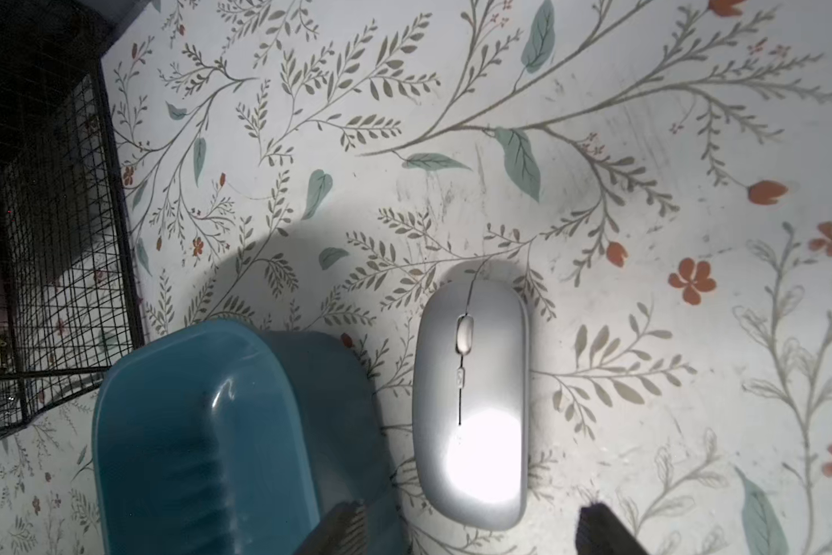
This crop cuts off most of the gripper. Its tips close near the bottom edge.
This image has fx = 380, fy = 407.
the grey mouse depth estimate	17.3 centimeters
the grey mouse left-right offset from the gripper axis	left by 0.3 centimeters
